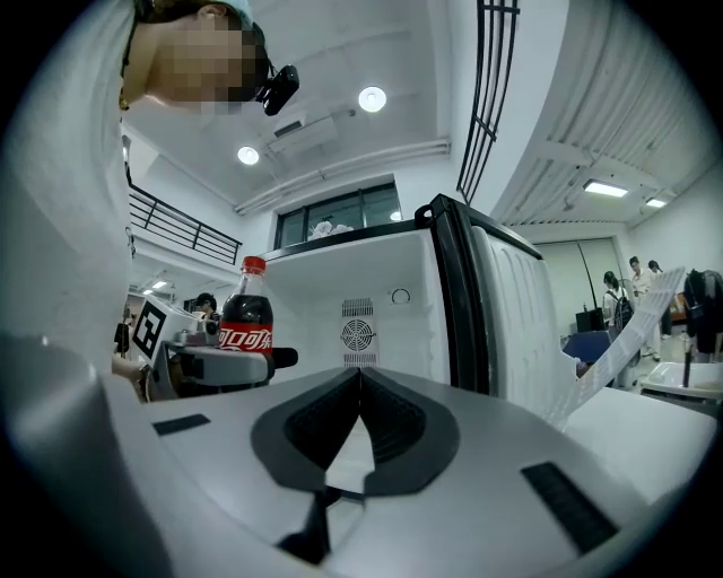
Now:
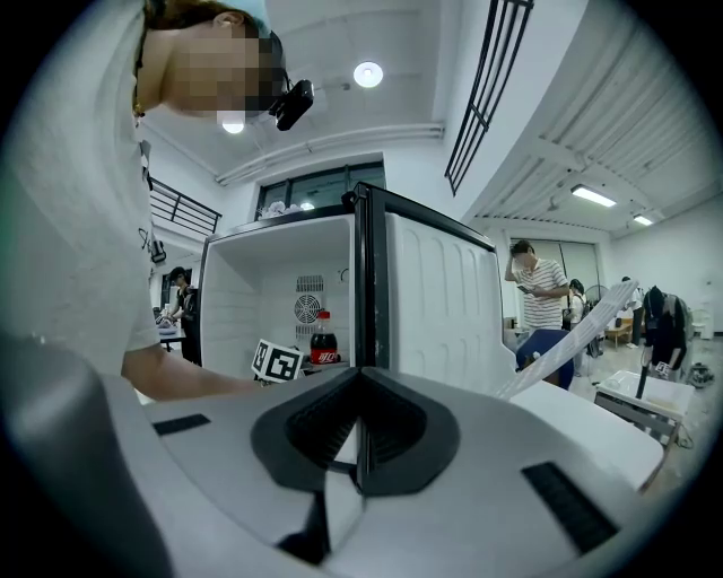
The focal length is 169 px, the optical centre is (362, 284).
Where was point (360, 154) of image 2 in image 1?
[372, 177]
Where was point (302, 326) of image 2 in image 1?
[351, 354]
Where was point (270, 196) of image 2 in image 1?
[287, 224]
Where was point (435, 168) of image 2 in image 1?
[446, 183]
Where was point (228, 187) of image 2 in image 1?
[247, 217]
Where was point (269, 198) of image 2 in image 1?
[286, 225]
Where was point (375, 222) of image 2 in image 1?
[468, 237]
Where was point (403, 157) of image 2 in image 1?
[414, 176]
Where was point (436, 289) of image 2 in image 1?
[514, 302]
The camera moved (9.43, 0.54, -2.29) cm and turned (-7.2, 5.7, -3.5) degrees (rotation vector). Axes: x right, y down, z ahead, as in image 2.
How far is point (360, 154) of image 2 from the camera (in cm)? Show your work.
Same point in image 1: (372, 177)
Lens distortion: too large to triangulate
Estimated depth ≈ 331.8 cm
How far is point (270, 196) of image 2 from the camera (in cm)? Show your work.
Same point in image 1: (287, 224)
Lens distortion: too large to triangulate
Estimated depth ≈ 408.3 cm
